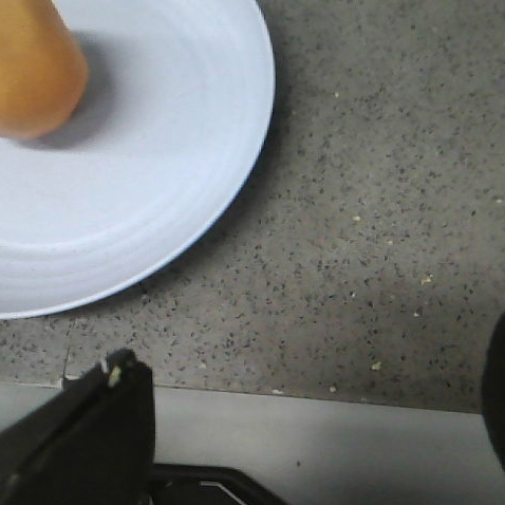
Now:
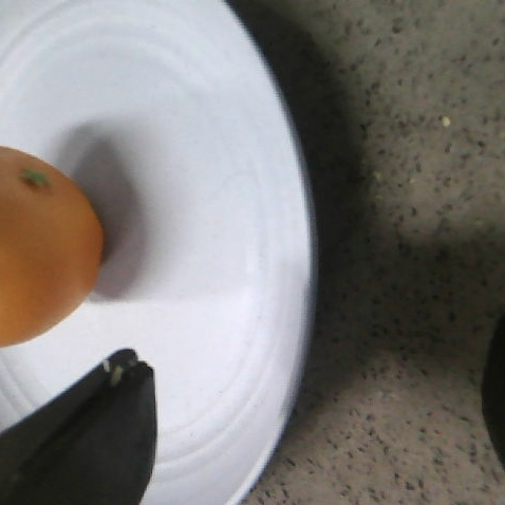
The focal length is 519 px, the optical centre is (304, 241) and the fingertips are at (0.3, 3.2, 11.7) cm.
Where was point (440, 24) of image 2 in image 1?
[340, 52]
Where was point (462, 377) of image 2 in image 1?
[320, 227]
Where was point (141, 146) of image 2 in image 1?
[127, 54]
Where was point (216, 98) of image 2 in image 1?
[199, 44]
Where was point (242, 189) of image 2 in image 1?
[204, 98]
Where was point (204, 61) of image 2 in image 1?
[200, 20]
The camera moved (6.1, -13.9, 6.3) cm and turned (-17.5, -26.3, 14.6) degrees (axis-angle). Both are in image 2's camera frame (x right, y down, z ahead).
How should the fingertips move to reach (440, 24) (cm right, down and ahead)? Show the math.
Same point in image 1: (340, 52)
Lens distortion: small
With the camera's turn undone = (340, 52) rotated by (17.5, 26.3, -14.6) degrees = (545, -247)
Parallax in y = -247 - 24 = -271 px
Pixels from centre = -247 - 241 = -488 px
Depth = (focal length · move down - pixels from centre · move ahead) / parallax = (519 · (-13.9) - (-488) · 6.3) / (-271) = (-7214.1 - (-3074.4)) / (-271) = -4139.7 / (-271) = 15.3 cm
Right of the camera = (x - centre x) · depth / focal length = (440 - 304) · 15.3 / 519 = 4.0 cm
Down from the camera = (y - centre y) · depth / focal length = (24 - 241) · 15.3 / 519 = -6.4 cm
Offset = (right, down, depth) - fingertips = (4.0, -6.4, 15.3) - (0.3, 3.2, 11.7) = (3.7, -9.6, 3.6) cm
Between the fingers? no
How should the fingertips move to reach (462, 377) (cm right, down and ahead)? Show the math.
Same point in image 1: (320, 227)
Lens distortion: small
With the camera's turn undone = (320, 227) rotated by (17.5, 26.3, -14.6) degrees = (561, 8)
Parallax in y = 8 - 377 = -369 px
Pixels from centre = 8 - 241 = -233 px
Depth = (focal length · move down - pixels from centre · move ahead) / parallax = (519 · (-13.9) - (-233) · 6.3) / (-369) = (-7214.1 - (-1467.9)) / (-369) = -5746.2 / (-369) = 15.6 cm
Right of the camera = (x - centre x) · depth / focal length = (462 - 304) · 15.6 / 519 = 4.7 cm
Down from the camera = (y - centre y) · depth / focal length = (377 - 241) · 15.6 / 519 = 4.1 cm
Offset = (right, down, depth) - fingertips = (4.7, 4.1, 15.6) - (0.3, 3.2, 11.7) = (4.4, 0.9, 3.9) cm
Between the fingers? no
